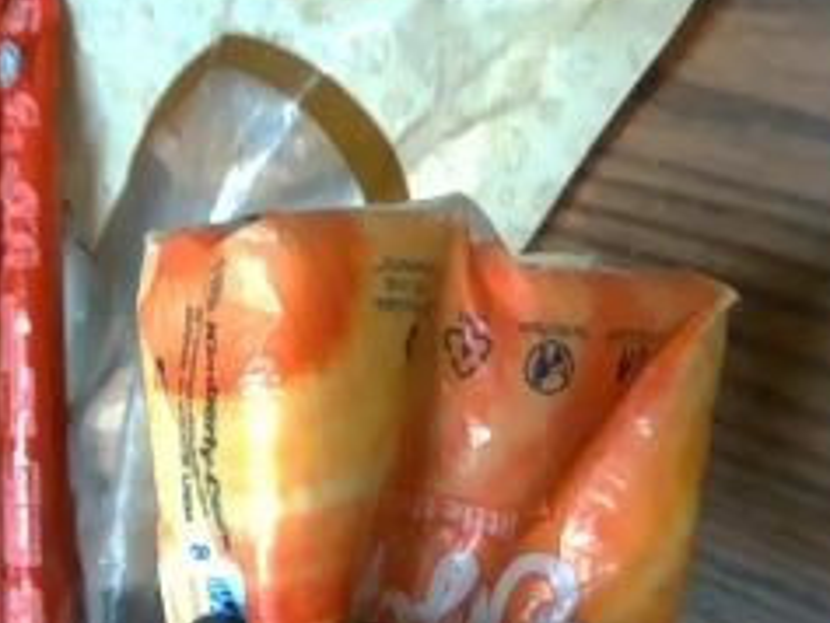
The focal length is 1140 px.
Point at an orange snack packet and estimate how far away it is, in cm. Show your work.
Location: (436, 397)
Opposite edges: (162, 530), (690, 562)
Apparent size = √((690 − 162)² + (562 − 530)²) = 529 px
Actual size ≈ 4.8 cm
Depth = focal length × actual size ÷ apparent size = 1140 × 4.8 ÷ 529 = 10.3 cm
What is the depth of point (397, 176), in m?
0.159
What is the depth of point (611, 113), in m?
0.156
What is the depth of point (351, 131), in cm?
15.5
